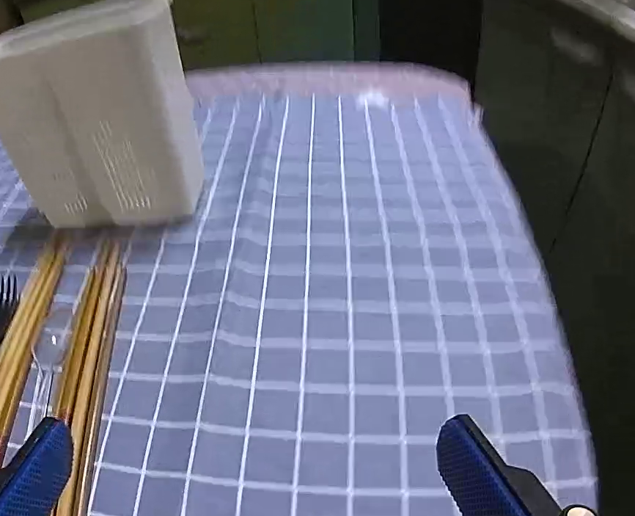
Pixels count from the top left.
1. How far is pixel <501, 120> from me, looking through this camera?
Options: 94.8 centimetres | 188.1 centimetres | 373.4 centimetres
94.8 centimetres
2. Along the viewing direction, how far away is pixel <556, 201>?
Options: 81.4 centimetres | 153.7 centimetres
81.4 centimetres
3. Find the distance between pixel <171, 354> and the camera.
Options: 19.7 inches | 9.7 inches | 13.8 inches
9.7 inches
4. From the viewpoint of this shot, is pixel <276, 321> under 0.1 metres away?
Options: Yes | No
No
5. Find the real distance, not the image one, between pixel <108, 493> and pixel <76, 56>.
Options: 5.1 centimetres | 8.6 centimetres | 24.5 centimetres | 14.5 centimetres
24.5 centimetres
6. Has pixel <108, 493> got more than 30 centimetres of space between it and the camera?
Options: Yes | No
No
